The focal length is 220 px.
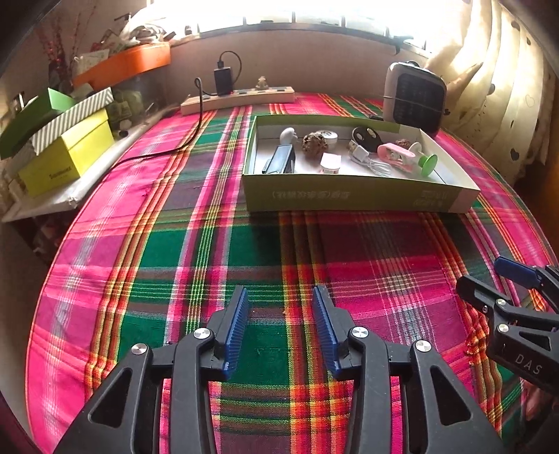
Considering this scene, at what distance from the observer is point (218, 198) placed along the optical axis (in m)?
0.191

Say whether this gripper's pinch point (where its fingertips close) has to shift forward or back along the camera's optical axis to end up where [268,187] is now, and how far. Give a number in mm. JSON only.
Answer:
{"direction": "forward", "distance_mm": 24}

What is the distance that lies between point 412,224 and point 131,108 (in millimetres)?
630

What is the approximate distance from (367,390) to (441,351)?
0.097 metres

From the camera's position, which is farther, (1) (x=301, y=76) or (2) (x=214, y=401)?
(1) (x=301, y=76)

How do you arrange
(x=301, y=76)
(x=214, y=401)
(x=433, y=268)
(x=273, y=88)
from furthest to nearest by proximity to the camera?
(x=301, y=76) > (x=273, y=88) > (x=433, y=268) > (x=214, y=401)

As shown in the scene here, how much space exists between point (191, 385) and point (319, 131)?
0.874ft

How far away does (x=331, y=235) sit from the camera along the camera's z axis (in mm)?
160

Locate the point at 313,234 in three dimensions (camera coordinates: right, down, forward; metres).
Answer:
(0.025, -0.002, 0.161)

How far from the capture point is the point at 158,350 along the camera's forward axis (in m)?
0.067

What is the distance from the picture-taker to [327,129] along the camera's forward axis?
25.5 centimetres

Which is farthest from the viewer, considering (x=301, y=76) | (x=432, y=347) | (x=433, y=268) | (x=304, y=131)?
(x=301, y=76)

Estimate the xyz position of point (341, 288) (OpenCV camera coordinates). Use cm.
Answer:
(3.9, 3.2, 13.2)

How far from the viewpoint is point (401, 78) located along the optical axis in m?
0.238

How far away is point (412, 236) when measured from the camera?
15.8 cm

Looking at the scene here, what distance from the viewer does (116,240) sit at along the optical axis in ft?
0.529

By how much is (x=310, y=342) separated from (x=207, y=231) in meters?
0.113

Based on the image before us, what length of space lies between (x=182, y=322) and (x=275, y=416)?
7.9 centimetres

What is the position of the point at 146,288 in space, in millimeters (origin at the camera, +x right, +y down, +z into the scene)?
(-96, 37, 132)

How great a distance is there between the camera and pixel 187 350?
0.065m

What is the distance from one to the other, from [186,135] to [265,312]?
0.310 meters

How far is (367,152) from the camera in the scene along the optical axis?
0.701 ft

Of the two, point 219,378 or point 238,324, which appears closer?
point 219,378

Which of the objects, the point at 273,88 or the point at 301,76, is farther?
the point at 301,76

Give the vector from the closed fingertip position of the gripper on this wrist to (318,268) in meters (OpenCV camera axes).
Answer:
(0.026, -0.014, 0.012)

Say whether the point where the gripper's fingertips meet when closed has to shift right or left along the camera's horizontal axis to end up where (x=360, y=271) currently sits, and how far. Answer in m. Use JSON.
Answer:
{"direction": "right", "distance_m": 0.055}

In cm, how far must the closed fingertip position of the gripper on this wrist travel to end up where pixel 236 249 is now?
4.7
